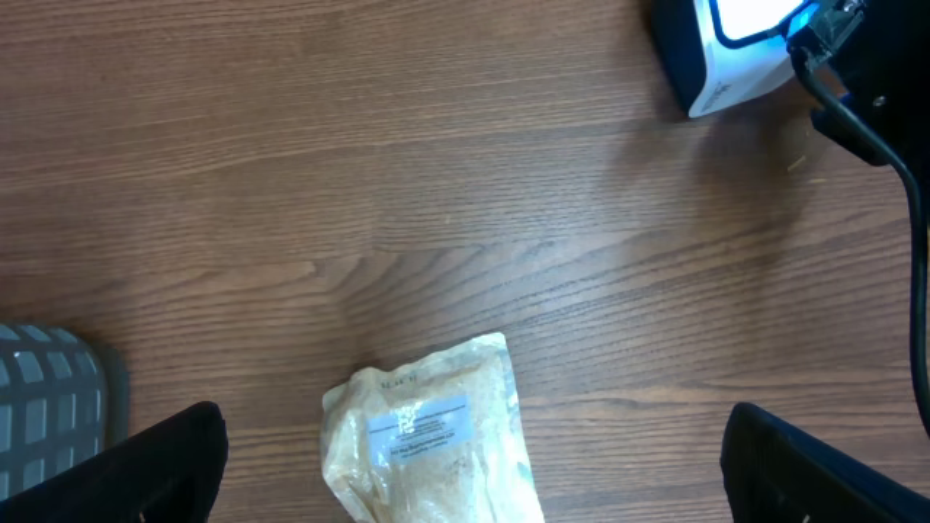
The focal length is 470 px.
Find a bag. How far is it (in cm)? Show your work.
Position in the image: (425, 448)
Edges: (323, 468), (521, 427)
Apparent size = √((521 − 323)² + (468 − 427)²) = 202 px
Real size ≈ 14.1 cm
Distance from the camera = focal length × real size / apparent size = 470 × 14.1 / 202 = 32.8 cm
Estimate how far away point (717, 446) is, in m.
0.087
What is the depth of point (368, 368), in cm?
35.4
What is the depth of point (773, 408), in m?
0.356
